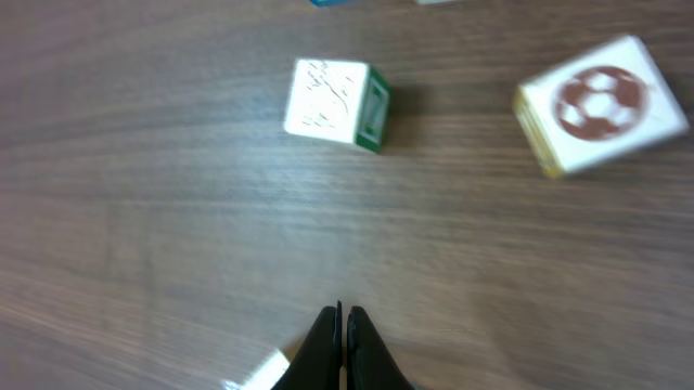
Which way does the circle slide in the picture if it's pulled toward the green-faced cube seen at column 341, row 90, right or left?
left
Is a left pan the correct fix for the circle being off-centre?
no
